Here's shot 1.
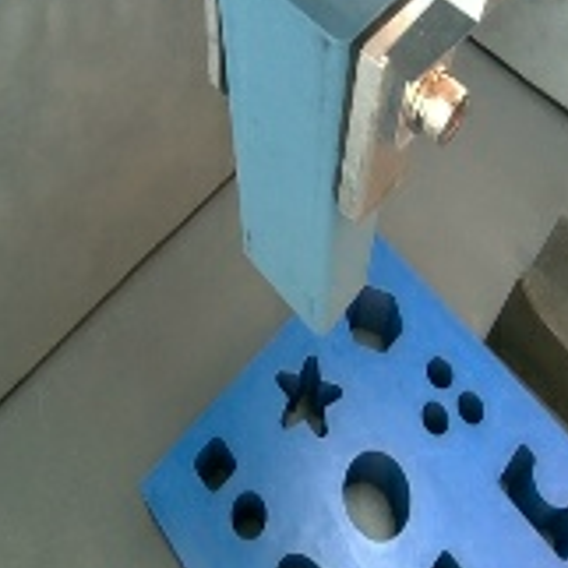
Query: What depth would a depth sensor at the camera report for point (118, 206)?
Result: I'd estimate 45.3 centimetres.
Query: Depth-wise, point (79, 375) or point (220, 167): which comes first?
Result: point (79, 375)
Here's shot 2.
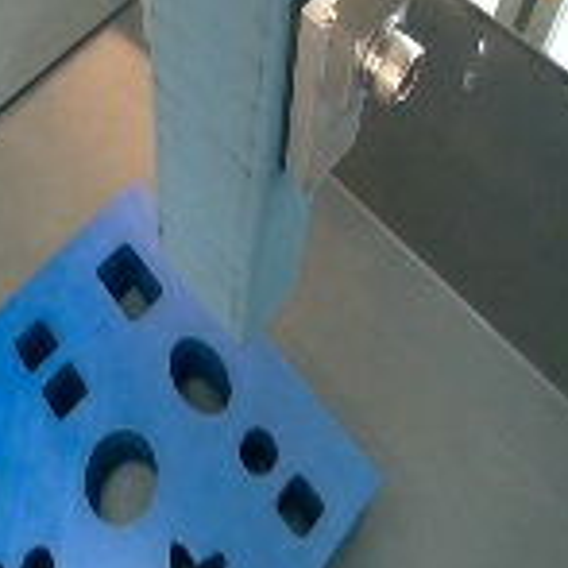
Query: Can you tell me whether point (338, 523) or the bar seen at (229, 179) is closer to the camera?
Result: The bar seen at (229, 179) is nearer the lens.
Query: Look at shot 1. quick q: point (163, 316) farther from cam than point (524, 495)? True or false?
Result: True
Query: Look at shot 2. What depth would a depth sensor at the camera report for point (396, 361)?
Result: It's roughly 45.0 centimetres from the lens.
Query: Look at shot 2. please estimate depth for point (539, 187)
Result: Approximately 39.8 centimetres.
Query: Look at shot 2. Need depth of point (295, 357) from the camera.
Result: Looks like 44.3 centimetres.
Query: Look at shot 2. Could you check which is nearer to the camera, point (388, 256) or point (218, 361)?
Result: Point (218, 361) is closer.
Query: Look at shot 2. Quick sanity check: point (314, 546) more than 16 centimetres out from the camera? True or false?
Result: True
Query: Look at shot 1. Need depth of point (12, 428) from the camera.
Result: Roughly 41.3 centimetres.
